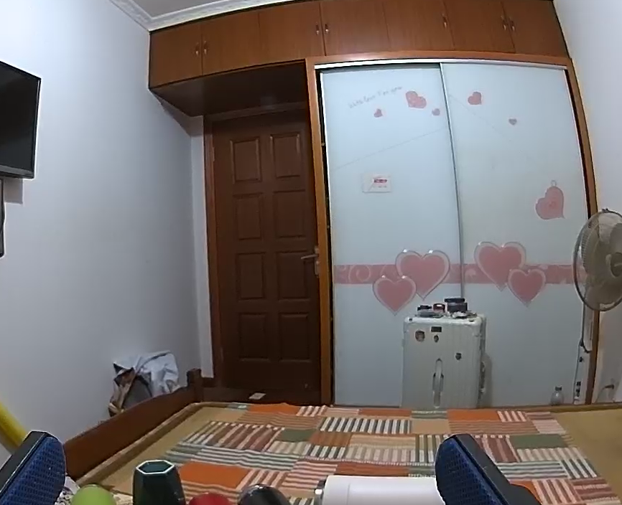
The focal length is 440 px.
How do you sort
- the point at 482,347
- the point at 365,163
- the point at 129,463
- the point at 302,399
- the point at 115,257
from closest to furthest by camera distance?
the point at 129,463 → the point at 482,347 → the point at 115,257 → the point at 365,163 → the point at 302,399

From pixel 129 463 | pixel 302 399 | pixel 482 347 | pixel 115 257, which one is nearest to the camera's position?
pixel 129 463

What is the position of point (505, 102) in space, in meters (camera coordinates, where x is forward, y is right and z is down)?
(2.214, 1.091, -0.856)

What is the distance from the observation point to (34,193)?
156.5 centimetres

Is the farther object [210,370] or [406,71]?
[210,370]

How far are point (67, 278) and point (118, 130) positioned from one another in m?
0.933

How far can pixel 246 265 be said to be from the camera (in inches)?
122.17

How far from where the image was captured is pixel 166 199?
277.0 cm

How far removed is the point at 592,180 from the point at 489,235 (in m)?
0.722

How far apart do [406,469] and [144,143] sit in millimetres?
2308

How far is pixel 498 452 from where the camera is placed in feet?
3.422

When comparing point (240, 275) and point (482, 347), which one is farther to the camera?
point (240, 275)

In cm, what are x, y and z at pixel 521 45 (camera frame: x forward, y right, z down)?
(218.4, 124.6, -123.0)

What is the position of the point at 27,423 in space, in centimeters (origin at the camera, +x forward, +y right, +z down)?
(139.3, -110.7, 65.2)

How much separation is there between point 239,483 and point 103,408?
52.37 inches

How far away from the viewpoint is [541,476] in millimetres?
874

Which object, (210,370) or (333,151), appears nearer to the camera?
(333,151)

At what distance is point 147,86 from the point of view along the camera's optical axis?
2.561 meters

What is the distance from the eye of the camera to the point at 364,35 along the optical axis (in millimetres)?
2343

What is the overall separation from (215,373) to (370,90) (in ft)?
7.256

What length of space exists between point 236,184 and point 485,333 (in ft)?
6.476

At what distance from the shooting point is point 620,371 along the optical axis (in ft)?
5.813

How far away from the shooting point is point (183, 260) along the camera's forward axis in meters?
2.964
